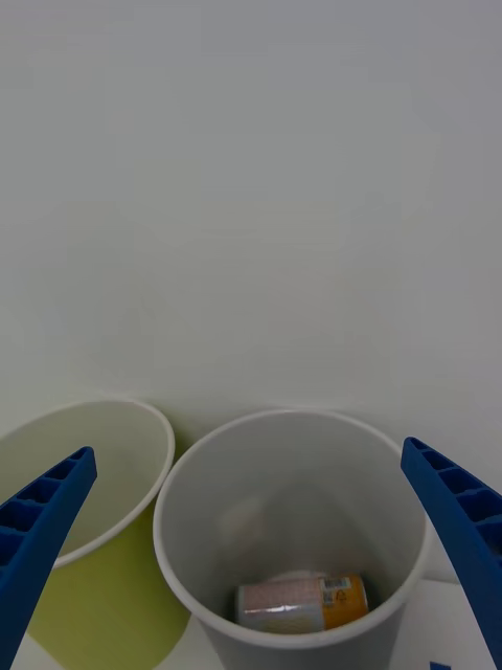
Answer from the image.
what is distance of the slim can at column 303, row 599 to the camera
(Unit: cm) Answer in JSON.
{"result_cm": 38.0}
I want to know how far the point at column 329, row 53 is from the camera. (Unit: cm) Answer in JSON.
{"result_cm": 27.1}
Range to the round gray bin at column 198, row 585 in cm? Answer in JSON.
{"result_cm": 34.6}
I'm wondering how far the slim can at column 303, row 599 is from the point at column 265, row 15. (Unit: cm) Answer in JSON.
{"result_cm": 47.4}
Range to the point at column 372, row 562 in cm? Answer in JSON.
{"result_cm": 39.1}
